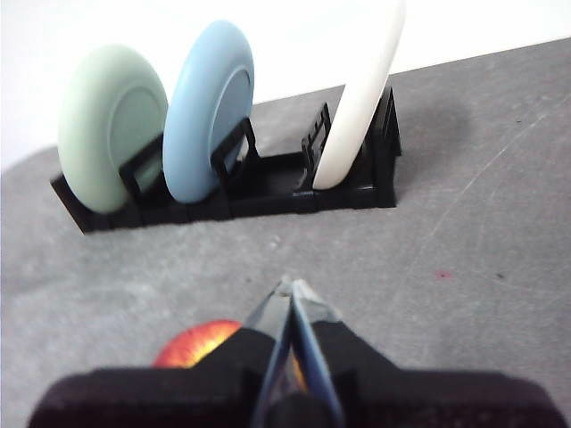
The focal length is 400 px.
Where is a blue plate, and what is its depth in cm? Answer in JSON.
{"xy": [212, 95], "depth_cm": 37.4}
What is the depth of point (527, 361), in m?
0.228
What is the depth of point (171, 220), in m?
0.480
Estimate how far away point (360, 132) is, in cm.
33.5
